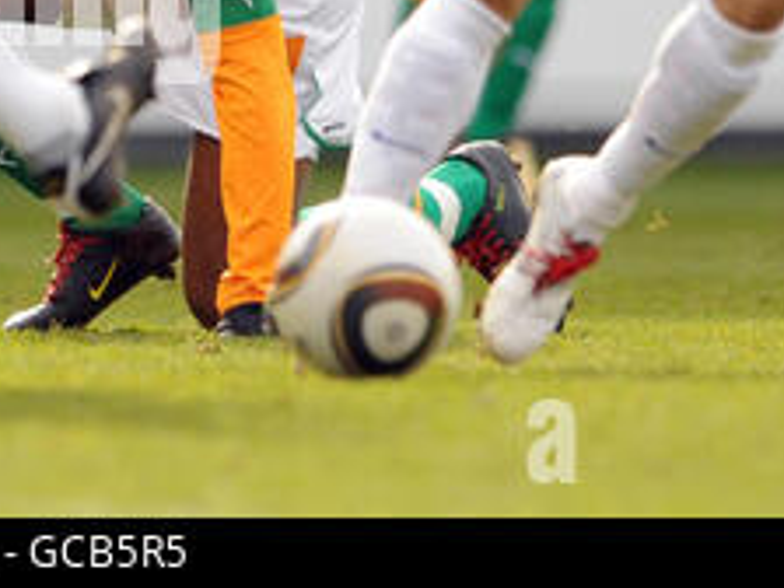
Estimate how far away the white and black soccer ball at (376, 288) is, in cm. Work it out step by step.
Opposite edges: (269, 290), (461, 290)
Real size: about 29.3 cm
Size in the image = 461 - 269 = 192 px
Focal length: about 6100 px
Depth = focal length * real size / size in the image = 6100 * 29.3 / 192 = 930.9 cm
